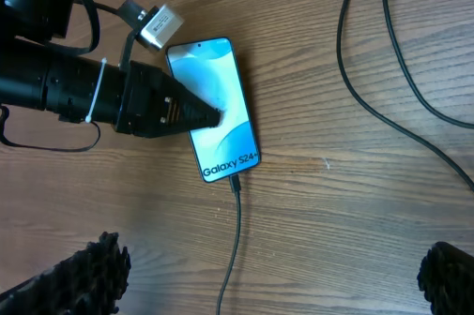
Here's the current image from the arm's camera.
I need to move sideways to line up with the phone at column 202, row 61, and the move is ten centimetres left.
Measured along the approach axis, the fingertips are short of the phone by twenty-nine centimetres.
